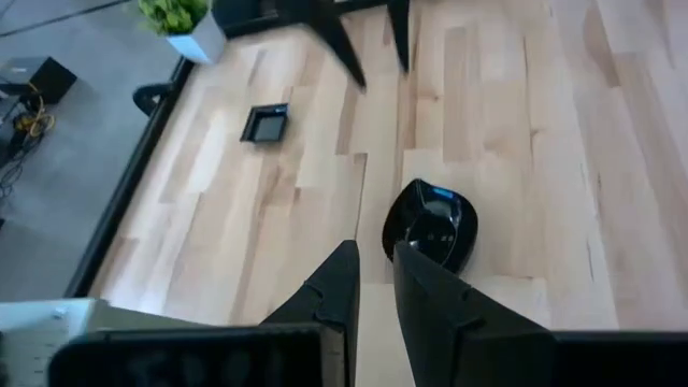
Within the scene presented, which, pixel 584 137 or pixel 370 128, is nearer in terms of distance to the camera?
pixel 584 137

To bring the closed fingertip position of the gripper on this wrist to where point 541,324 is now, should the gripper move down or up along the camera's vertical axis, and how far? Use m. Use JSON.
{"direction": "down", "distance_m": 0.085}

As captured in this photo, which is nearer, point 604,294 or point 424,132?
point 604,294

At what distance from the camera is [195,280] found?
1.346 feet

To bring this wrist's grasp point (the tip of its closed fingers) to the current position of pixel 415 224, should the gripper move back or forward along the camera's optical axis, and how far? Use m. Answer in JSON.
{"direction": "forward", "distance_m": 0.219}

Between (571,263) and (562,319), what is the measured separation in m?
0.048

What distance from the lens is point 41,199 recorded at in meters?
2.193

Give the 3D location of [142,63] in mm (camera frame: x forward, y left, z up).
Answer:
(2602, 1544, 1002)

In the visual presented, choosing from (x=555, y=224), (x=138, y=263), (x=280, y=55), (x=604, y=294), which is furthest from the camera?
(x=280, y=55)

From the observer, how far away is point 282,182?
438mm

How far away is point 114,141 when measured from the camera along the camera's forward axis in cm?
223.7

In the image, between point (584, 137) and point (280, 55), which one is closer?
point (584, 137)

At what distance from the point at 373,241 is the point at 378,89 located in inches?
8.33

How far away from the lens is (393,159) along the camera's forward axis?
1.314ft

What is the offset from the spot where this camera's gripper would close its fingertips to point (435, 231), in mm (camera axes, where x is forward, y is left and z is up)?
(208, -71, -13)

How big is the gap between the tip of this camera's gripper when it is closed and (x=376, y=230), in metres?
0.258

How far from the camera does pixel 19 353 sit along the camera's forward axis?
24.0 centimetres

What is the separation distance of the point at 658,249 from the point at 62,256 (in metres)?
2.424

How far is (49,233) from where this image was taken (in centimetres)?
200.2

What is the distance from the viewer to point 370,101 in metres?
0.455

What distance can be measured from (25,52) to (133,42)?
1465 mm

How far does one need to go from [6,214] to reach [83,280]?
257.2 cm

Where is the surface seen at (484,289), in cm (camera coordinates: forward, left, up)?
(30.6, -12.1, -8.2)

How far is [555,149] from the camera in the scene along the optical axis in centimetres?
34.5

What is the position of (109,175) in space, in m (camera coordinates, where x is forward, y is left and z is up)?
(2.084, 1.438, 0.126)

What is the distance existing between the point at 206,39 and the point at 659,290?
664 mm

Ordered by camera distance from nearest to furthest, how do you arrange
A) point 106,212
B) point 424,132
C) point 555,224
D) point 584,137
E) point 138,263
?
point 555,224 → point 584,137 → point 424,132 → point 138,263 → point 106,212
